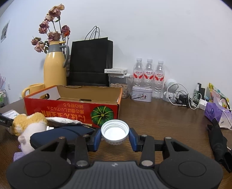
Query: Quick one: depth of the open red cardboard box located at x=63, y=110?
Result: 27.4 cm.
Query: Estimate the true distance between the point at x=99, y=44 and the open red cardboard box located at x=63, y=110.
Result: 42.7 cm.
Query: Find the distance between the plush toy located at x=28, y=123 and the white screw cap located at x=115, y=132.
Result: 18.5 cm.
Query: Camera-wise, the point at x=157, y=63 or the white screw cap located at x=115, y=132, which is closer?
Result: The white screw cap located at x=115, y=132.
Query: Which object, the plush toy located at x=28, y=123 or the black paper bag located at x=91, y=64, has more distance to the camera?
Result: The black paper bag.
Query: which is nearer, the point at x=110, y=34 or the tin located at x=142, y=93
Result: The tin located at x=142, y=93.
Query: For my depth test, please say which of the point at x=136, y=119 and the point at x=99, y=44 is the farther object.
Result: The point at x=99, y=44.
